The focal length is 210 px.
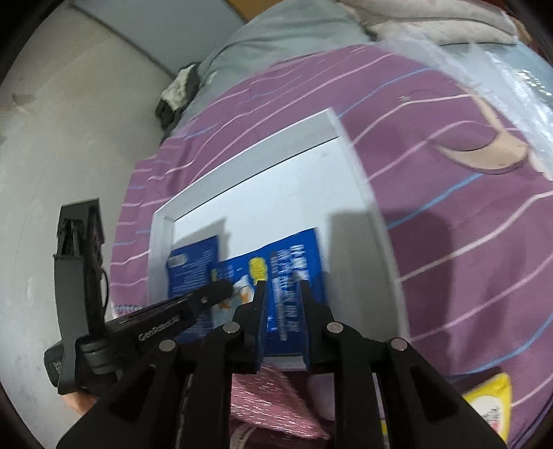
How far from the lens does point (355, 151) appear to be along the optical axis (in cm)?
17.0

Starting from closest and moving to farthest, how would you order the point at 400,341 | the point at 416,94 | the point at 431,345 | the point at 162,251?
the point at 400,341 < the point at 431,345 < the point at 416,94 < the point at 162,251

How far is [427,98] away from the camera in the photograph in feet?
0.41

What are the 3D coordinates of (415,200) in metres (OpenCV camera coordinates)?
(0.099, -0.024, 0.133)

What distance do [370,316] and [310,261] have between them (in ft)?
0.20

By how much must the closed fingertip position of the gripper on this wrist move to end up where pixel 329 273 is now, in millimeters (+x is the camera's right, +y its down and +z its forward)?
(35, -6, 25)

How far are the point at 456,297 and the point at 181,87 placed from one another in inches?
35.32

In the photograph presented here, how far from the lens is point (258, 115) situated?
0.23 metres

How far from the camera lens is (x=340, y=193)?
0.560 feet

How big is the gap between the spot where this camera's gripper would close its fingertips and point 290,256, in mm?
47

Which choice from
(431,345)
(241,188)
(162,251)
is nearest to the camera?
(431,345)

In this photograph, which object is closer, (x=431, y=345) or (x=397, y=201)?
(x=431, y=345)

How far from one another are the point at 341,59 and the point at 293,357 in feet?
1.06

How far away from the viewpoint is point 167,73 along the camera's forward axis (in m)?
0.69

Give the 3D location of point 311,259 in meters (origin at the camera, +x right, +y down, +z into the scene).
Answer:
(0.024, 0.021, 0.162)

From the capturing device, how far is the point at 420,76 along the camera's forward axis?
13.1 cm

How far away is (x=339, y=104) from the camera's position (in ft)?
0.59

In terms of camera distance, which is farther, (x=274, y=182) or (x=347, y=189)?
(x=274, y=182)

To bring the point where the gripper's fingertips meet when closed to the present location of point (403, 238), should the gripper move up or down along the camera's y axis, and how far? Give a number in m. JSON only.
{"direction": "up", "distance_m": 0.032}

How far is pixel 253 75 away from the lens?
11.24 inches

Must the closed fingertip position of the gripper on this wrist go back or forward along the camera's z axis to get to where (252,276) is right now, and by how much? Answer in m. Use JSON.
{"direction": "forward", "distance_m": 0.056}

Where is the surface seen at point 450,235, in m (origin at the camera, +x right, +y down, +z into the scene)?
(0.114, 0.002, 0.110)

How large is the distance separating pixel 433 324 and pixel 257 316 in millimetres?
116

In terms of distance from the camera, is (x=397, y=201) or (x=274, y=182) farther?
(x=274, y=182)

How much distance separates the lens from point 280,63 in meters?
0.29

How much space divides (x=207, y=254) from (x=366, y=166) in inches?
7.28

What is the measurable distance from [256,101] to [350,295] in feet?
0.86
